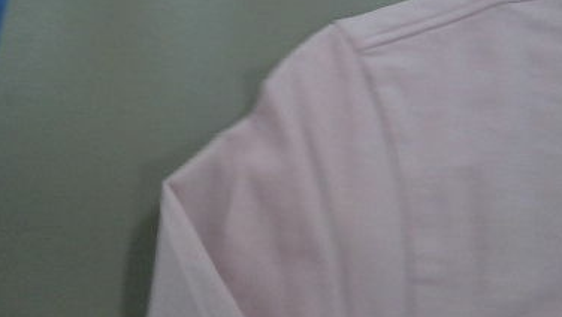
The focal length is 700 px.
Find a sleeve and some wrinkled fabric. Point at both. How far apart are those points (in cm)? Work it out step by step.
Sleeve: pixel (274, 313), depth ≈ 23.2 cm
Wrinkled fabric: pixel (444, 239), depth ≈ 24.3 cm
Gap in the image plane ≈ 6.4 cm
Depth gap = 24.3 - 23.2 = 1.1 cm
Straight-line distance = sqrt(gap in the image plane^2 + depth gap^2) = sqrt(6.4^2 + 1.1^2) = 6.5 cm
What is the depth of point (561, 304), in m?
0.235
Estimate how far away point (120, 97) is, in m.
0.264
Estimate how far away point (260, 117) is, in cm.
26.1
